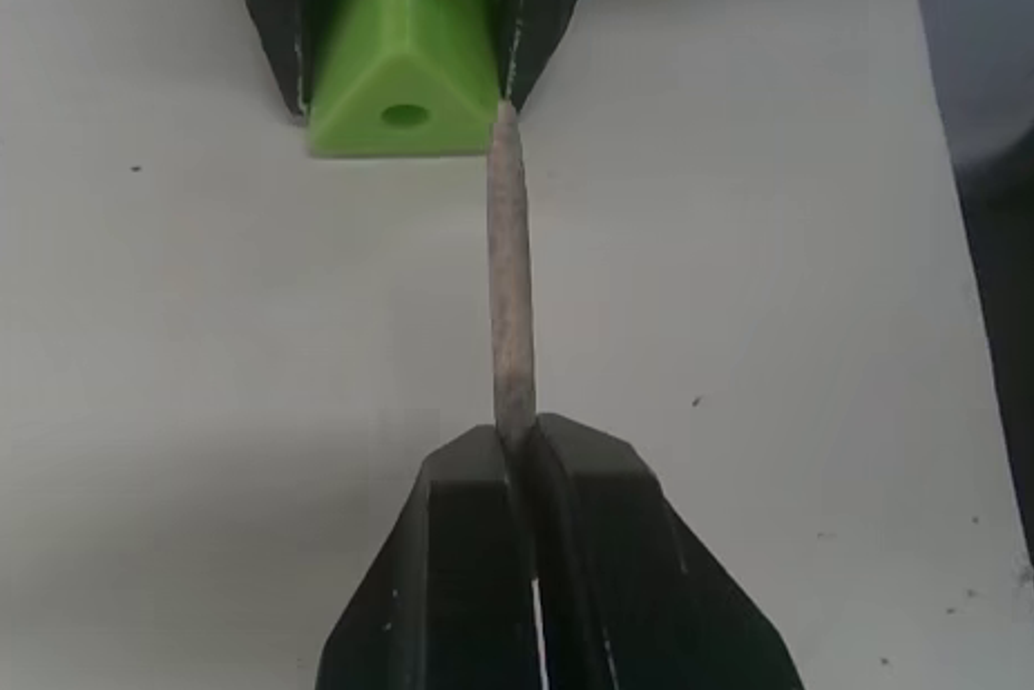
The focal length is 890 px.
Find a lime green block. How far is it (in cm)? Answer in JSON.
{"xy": [407, 72], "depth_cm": 12.2}
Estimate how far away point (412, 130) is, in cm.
13.6
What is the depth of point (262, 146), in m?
0.143
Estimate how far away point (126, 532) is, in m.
0.128
